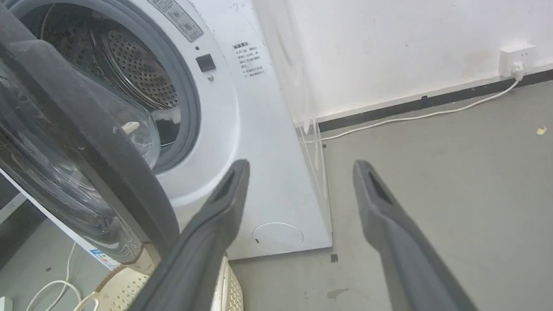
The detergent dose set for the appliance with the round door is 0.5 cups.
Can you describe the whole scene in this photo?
A white front-loading washing machine stands on a grey floor with its round door open, and part of a cream basket with holes shows below the door. A white cable runs along the base of a white wall to a socket on the right. Two dark gripper fingers reach in from the bottom of the view.

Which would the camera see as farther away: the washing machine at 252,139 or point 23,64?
The washing machine at 252,139, I'd say.

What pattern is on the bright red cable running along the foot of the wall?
The cable is white, not red, and looks plain.

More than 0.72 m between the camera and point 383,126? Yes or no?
yes

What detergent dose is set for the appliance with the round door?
0.5 cups

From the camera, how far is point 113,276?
Around 0.572 m.

